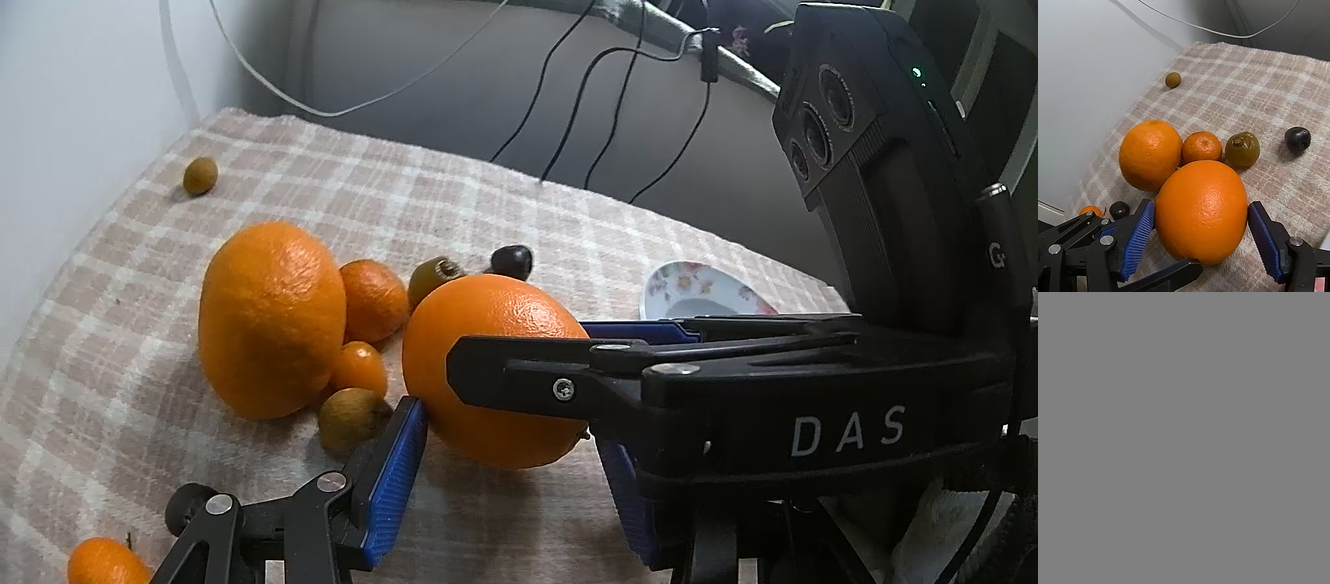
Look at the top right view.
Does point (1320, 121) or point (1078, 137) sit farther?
point (1078, 137)

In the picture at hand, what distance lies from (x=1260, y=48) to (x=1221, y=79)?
0.256 m

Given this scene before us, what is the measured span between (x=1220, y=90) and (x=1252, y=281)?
227mm

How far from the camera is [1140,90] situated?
13.79 inches

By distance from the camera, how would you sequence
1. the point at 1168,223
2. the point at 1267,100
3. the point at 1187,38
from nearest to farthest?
the point at 1168,223
the point at 1267,100
the point at 1187,38

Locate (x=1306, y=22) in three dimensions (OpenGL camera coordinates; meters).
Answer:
(0.232, 0.251, -0.250)

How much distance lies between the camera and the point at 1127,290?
7.2 centimetres

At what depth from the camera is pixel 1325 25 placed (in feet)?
0.725

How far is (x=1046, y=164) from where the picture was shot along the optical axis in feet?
0.931

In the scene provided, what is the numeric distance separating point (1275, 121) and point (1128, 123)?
0.241 metres

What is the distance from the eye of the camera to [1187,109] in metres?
0.257

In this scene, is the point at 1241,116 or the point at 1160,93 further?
the point at 1160,93

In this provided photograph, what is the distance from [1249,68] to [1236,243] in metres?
0.228

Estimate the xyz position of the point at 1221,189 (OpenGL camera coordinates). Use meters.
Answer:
(0.022, -0.025, -0.107)

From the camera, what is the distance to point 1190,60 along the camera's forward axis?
328 mm

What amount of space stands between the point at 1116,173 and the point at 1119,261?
0.688ft

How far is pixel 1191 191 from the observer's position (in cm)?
10.8

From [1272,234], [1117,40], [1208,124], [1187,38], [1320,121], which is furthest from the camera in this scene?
[1187,38]

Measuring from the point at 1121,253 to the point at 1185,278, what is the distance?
4.2 centimetres

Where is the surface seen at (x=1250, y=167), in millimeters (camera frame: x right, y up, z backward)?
(62, -20, -168)

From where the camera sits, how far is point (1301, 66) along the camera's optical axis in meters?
0.194

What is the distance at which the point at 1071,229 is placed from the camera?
132mm

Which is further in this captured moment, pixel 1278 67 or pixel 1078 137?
pixel 1078 137
